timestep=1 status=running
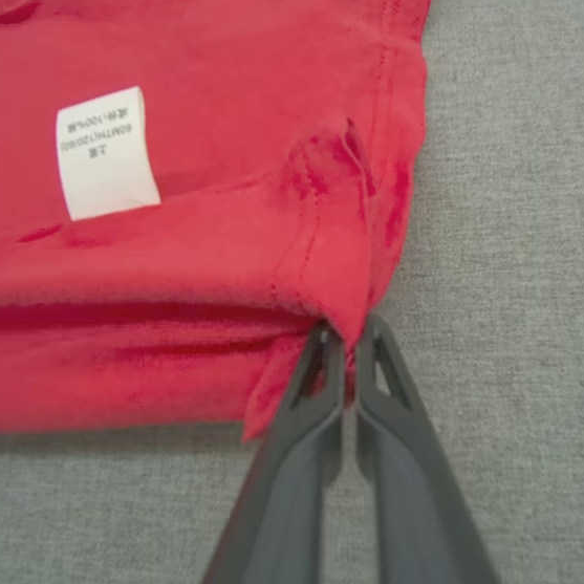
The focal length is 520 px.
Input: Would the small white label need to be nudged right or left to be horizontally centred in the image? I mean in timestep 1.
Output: Right.
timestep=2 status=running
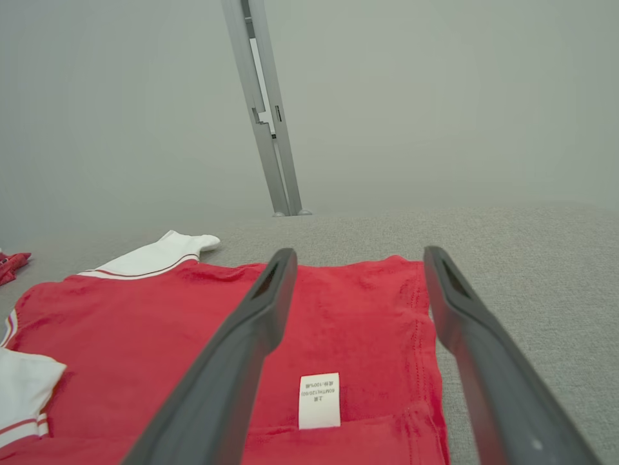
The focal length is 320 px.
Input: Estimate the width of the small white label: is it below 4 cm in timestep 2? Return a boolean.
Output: True
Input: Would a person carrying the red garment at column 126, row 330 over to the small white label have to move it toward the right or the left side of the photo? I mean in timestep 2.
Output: Right.
